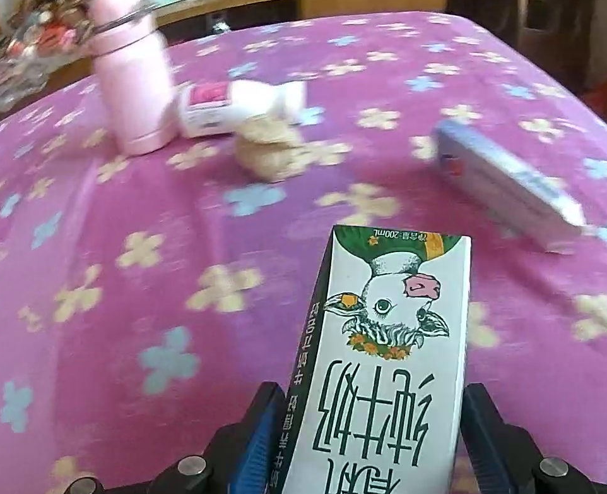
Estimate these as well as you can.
**Question:** what depth is the pink flowered cloth near (61,240) at
A rough figure will do. Don't use digits.
**Answer:** eleven inches

**Question:** what depth is the white bottle near (238,108) at
A rough figure will do. Don't use digits.
**Answer:** thirteen inches

**Question:** what depth is the pink flask near (127,76) at
A rough figure will do. Don't use digits.
**Answer:** twelve inches

**Question:** what depth is the long blue-and-white box near (510,190) at
A rough figure will do. Don't use digits.
**Answer:** nine inches

**Question:** what depth is point (191,444) at
A rough figure will do. Don't use digits.
**Answer:** seven inches

